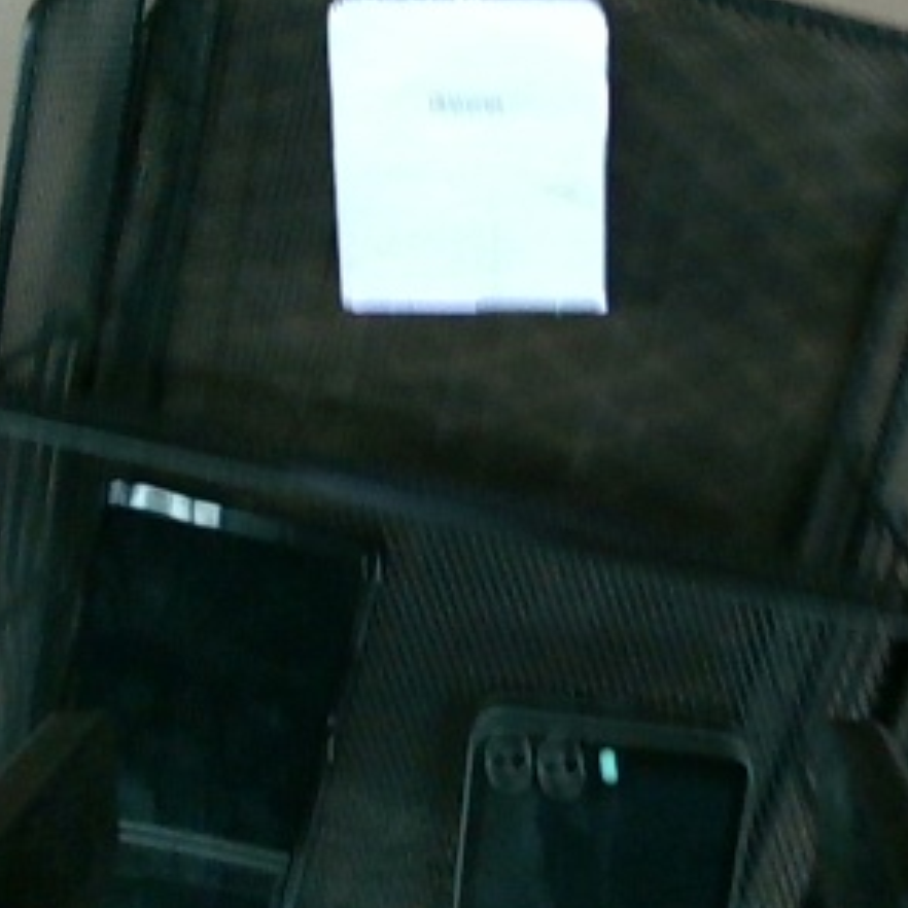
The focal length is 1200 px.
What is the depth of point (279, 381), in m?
0.421
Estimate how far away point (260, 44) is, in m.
0.395
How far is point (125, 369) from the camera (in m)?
0.402
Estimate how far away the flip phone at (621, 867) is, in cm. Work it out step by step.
Real size ~ 6.9 cm
Endpoints: (462, 845), (731, 883)
Size in pixels = sqrt((731 - 462)**2 + (883 - 845)**2) = 272 px
Distance = focal length * real size / size in pixels = 1200 * 6.9 / 272 = 30.4 cm
